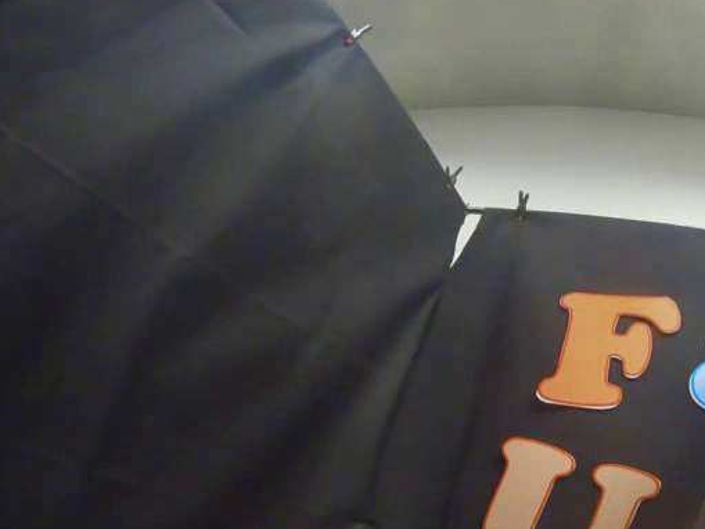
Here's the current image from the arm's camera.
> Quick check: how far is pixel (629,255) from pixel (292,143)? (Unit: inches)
30.3 in
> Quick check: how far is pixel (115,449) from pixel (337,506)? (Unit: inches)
16.9 in
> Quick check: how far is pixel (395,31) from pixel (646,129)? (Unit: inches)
60.8 in
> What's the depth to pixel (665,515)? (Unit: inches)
18.6 in
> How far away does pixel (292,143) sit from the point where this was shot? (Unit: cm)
68.5 cm
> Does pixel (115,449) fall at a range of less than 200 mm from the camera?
no
